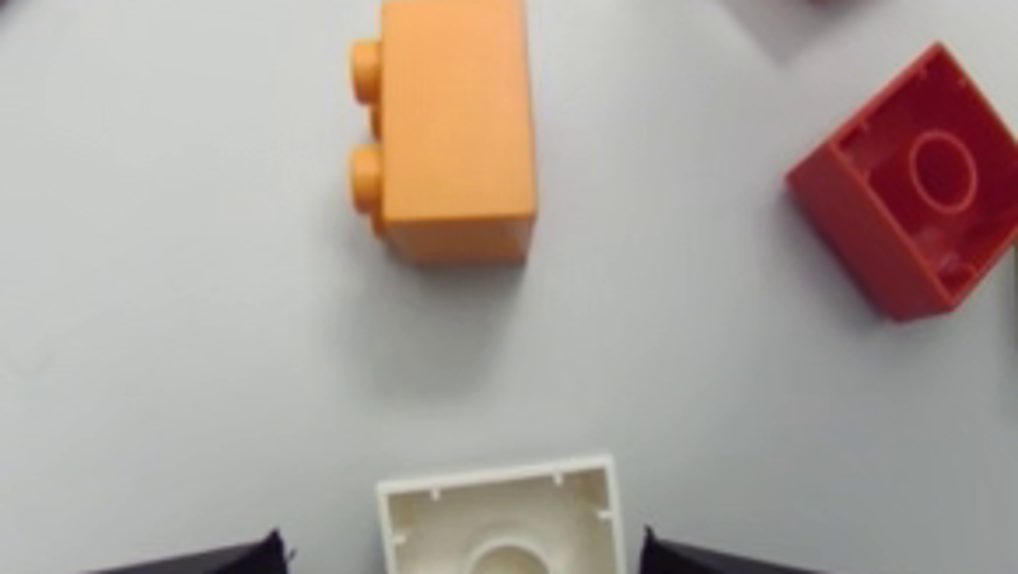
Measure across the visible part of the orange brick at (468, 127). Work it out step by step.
Real size ≈ 2.0 cm
Endpoints: (372, 127), (529, 127)
Size in pixels = 529 - 372 = 157 px
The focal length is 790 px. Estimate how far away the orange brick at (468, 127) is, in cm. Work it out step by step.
Distance = focal length × real size / size in pixels = 790 × 2.0 / 157 = 10.1 cm
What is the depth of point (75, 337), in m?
0.129
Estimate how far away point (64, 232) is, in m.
0.130
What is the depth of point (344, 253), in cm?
12.8
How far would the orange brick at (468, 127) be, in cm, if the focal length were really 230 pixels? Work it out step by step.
Distance = focal length × real size / size in pixels = 230 × 2.0 / 157 = 2.9 cm
